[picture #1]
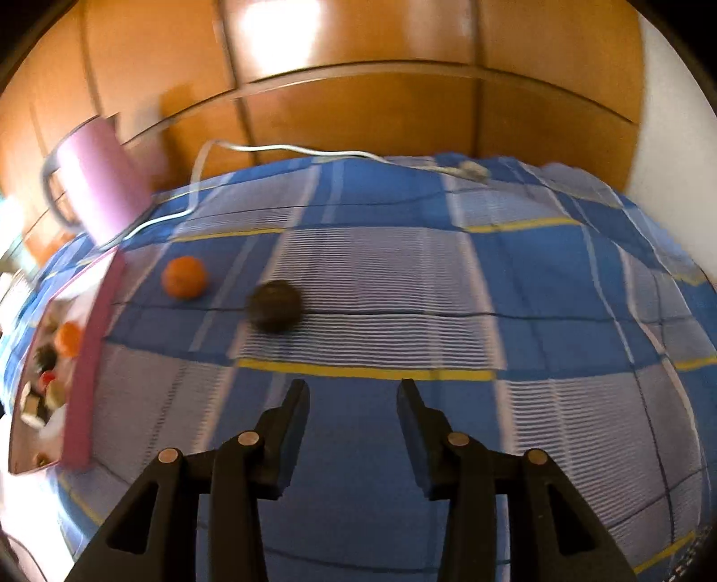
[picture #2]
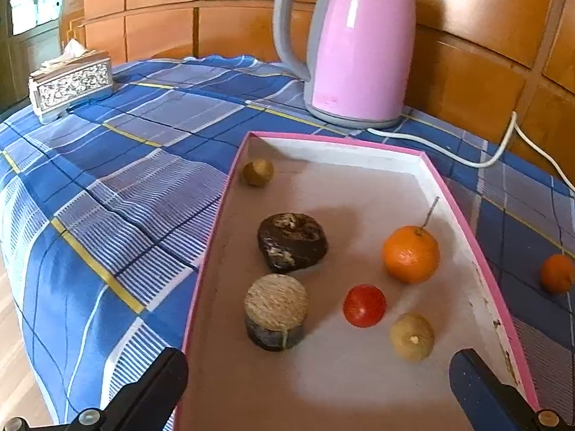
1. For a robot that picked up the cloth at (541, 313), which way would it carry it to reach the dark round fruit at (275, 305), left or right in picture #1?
Left
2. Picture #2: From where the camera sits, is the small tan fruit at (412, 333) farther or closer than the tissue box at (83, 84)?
Closer
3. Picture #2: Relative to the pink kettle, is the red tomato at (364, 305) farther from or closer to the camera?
Closer
